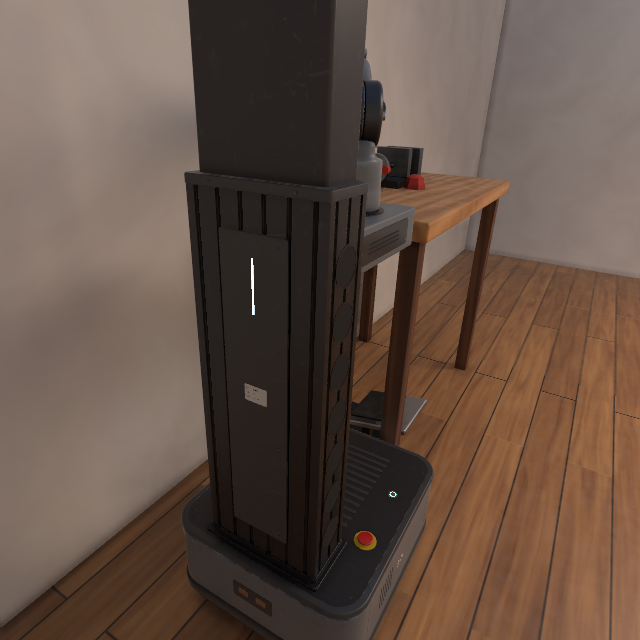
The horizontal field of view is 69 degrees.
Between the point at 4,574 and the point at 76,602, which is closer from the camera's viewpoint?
the point at 4,574

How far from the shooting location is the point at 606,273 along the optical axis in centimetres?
362.2

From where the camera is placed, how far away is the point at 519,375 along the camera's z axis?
2.133 meters

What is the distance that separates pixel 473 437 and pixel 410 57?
174.3 centimetres

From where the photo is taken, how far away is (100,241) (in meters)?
1.019

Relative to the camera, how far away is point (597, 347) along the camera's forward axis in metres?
2.427

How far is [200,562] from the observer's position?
3.325ft

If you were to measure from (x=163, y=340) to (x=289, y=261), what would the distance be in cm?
71.8

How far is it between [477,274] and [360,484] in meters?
1.180

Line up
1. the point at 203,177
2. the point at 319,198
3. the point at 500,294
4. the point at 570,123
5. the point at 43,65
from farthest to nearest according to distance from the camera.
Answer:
the point at 570,123
the point at 500,294
the point at 43,65
the point at 203,177
the point at 319,198

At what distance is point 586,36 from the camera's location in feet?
10.532

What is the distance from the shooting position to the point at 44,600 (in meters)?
1.094

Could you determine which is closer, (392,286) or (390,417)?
(390,417)

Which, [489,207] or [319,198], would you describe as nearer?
[319,198]

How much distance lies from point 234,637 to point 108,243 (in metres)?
0.923

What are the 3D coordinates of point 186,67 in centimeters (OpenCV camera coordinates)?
(-31.8, -60.2, 110.6)

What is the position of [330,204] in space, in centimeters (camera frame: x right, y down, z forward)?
(1.3, -14.7, 59.0)

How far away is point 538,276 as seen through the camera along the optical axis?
3.492 meters

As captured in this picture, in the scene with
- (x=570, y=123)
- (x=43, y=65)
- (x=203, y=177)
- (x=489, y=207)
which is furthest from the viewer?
(x=570, y=123)

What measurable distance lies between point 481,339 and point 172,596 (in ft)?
6.234

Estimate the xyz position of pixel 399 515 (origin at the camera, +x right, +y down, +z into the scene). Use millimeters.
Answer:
(179, 440, 1044)

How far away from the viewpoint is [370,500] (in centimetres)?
108.2

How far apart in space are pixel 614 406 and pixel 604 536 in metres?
0.778
